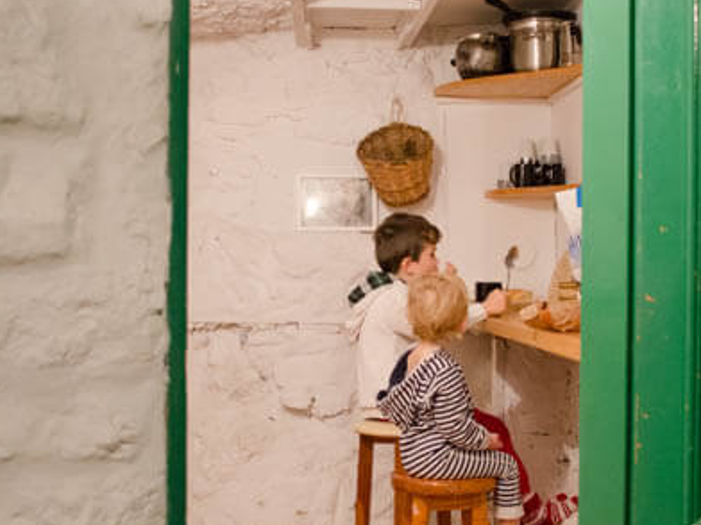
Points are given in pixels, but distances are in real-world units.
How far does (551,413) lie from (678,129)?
68.3 inches

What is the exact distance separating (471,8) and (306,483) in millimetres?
2117

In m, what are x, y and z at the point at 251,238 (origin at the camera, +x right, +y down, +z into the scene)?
(-0.42, -0.10, 3.30)

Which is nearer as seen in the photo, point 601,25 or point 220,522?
point 601,25

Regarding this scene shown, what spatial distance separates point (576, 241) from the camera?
5.99 feet

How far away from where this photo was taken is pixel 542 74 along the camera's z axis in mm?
2700

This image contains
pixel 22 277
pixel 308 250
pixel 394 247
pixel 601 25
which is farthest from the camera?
pixel 308 250

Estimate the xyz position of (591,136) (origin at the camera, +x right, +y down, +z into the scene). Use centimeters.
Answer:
(34, -18, 103)

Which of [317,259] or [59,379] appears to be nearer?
[59,379]

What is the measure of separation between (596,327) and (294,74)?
251 cm

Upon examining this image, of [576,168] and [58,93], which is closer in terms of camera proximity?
[58,93]

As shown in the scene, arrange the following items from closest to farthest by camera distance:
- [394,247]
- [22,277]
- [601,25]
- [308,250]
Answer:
[22,277], [601,25], [394,247], [308,250]

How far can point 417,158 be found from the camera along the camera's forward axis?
301cm

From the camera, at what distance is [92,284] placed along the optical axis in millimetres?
622

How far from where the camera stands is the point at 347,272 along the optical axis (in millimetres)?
3279

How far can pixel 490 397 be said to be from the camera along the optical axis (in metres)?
3.14

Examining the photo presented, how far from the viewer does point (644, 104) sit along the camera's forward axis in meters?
0.97

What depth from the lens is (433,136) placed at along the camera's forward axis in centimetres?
326

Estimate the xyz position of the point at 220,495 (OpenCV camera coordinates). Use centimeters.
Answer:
(-54, 99, 326)

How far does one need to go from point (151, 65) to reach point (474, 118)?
2741 millimetres

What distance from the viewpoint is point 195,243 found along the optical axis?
330 centimetres

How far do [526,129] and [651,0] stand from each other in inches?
90.4

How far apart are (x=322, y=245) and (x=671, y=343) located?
2404mm
